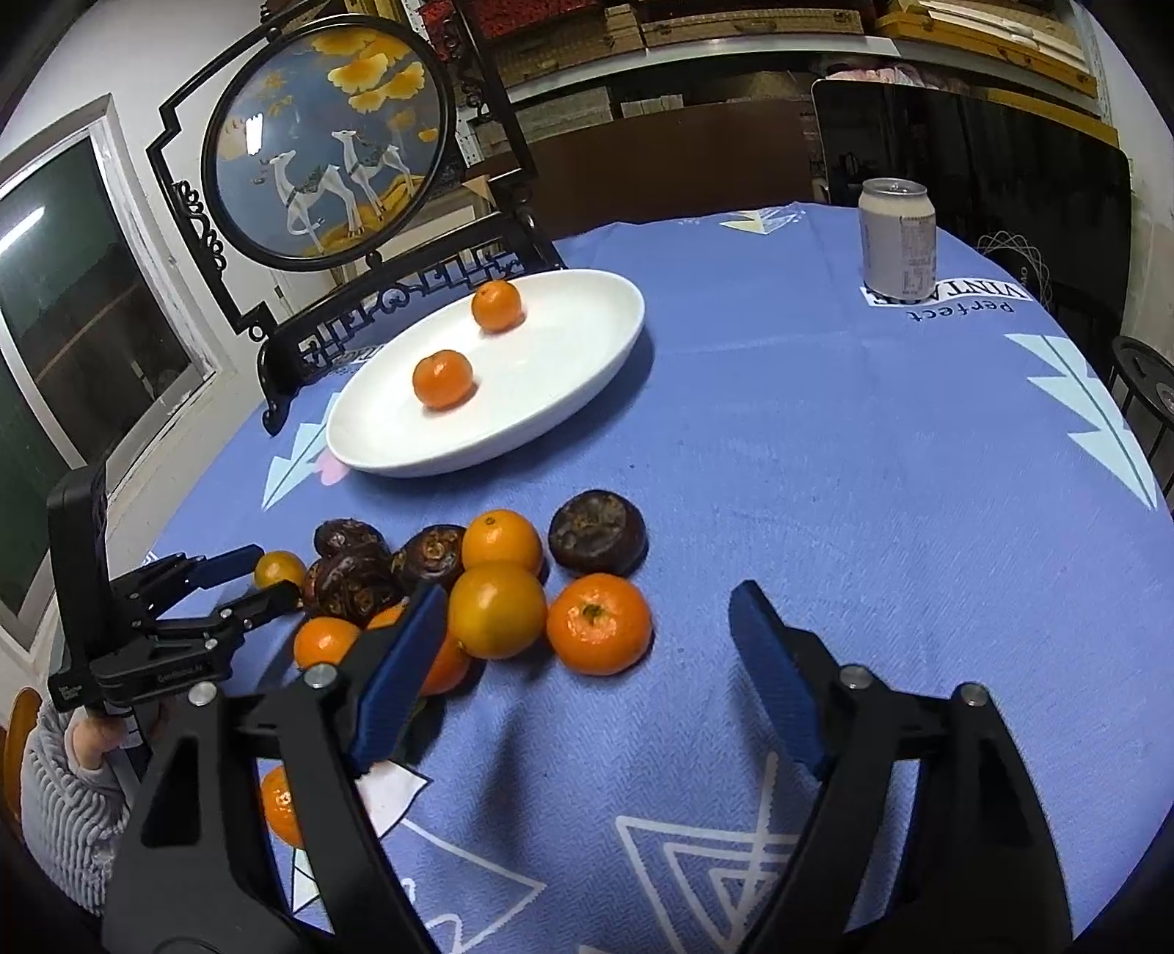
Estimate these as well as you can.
Question: If the drink can @ 899,220 were exchanged with the large orange @ 601,621, would the drink can @ 899,220 have to travel leftward in the camera's view? Return JSON.
Answer: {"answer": "yes"}

Question: Suppose a robot must pull the drink can @ 899,220, not push it, so it ends up further off-centre in the image. Which side of the drink can @ 899,220 should the gripper hold, right or left? Return JSON.
Answer: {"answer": "right"}

